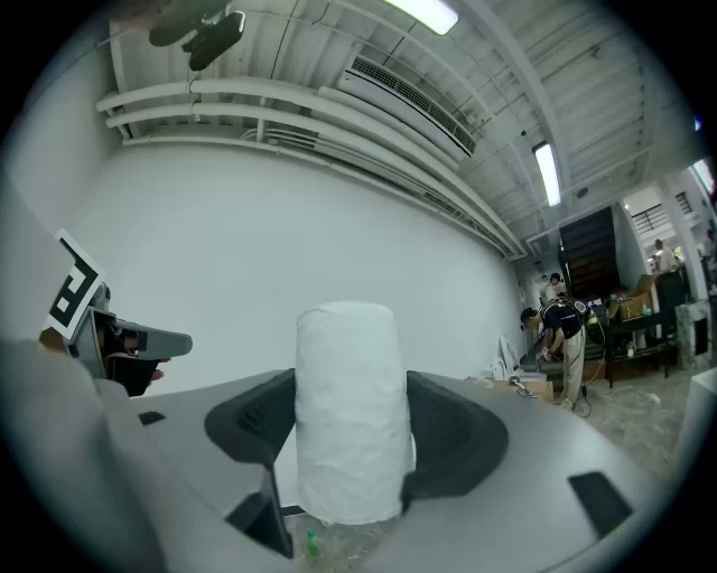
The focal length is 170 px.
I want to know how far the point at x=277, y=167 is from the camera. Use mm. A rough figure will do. 1027
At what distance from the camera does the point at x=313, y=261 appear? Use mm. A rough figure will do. 1002
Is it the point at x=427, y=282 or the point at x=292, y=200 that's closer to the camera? point at x=292, y=200
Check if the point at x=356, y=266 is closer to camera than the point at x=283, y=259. no
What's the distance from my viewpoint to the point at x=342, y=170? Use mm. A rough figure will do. 1202
